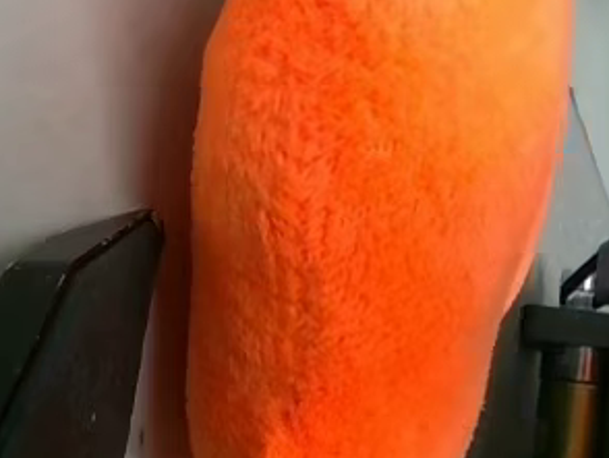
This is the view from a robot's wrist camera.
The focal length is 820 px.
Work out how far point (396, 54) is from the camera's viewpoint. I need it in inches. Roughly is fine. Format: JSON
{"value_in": 4}

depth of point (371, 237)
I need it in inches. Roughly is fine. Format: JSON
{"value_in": 4}

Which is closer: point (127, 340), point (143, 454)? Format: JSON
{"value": "point (127, 340)"}

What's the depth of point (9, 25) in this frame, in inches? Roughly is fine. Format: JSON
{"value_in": 4}

